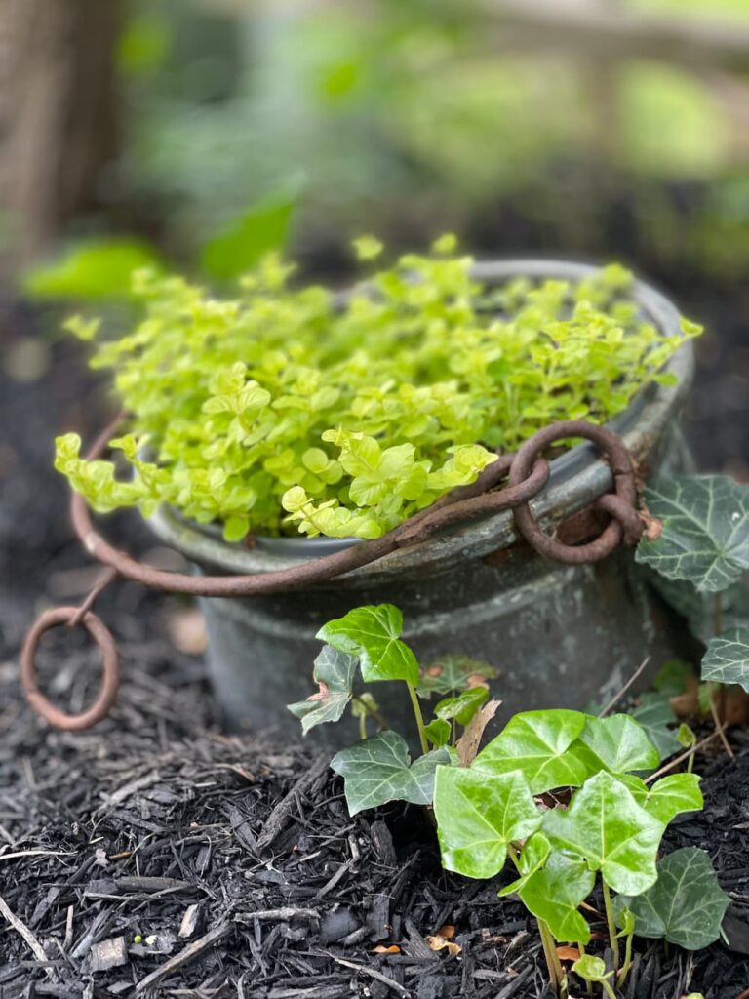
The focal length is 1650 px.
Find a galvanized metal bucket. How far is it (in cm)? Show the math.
Location: (458, 583)
Edge pixels: (211, 675), (687, 463)
Size in the image = sqrt((687 - 211)**2 + (675 - 463)**2) = 521 px
Physical size ~ 22.0 cm
Distance = focal length * physical size / size in the image = 1650 * 22.0 / 521 = 69.7 cm
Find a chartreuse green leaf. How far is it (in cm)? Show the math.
Location: (609, 833)
Edge pixels: (573, 798), (654, 878)
Size in the image = sqrt((654 - 573)**2 + (878 - 798)**2) = 114 px
Physical size ~ 4.1 cm
Distance = focal length * physical size / size in the image = 1650 * 4.1 / 114 = 59.3 cm
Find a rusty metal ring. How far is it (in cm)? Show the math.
Location: (615, 509)
Edge pixels: (570, 419), (587, 562)
Size in the image = sqrt((587 - 570)**2 + (562 - 419)**2) = 144 px
Physical size ~ 5.7 cm
Distance = focal length * physical size / size in the image = 1650 * 5.7 / 144 = 65.3 cm
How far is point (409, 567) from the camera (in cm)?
65.6
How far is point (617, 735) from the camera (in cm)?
62.7
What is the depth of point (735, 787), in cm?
67.7
